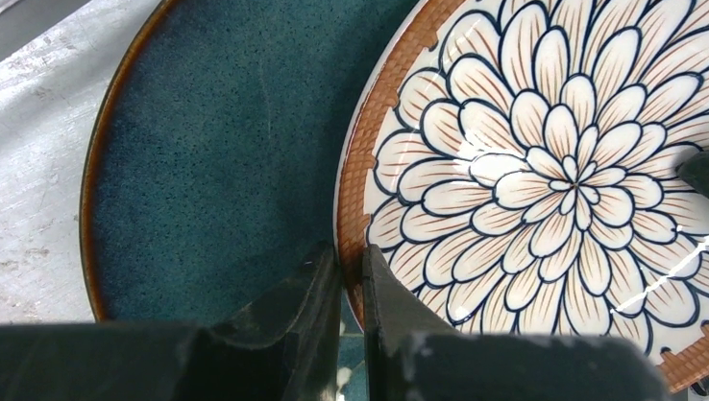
I'm checking: the point at <360, 124> further than 6cm from the camera? -> Yep
Which is the far one, the point at <486, 246> or the point at <266, 168>? -> point at <486, 246>
Give me the range from the camera to the point at <62, 272>. (Unit: cm) -> 13.4
the camera and the point at <515, 242> more than 40cm apart? -> Nope
the depth at the point at <313, 190> in cm? -> 14.4
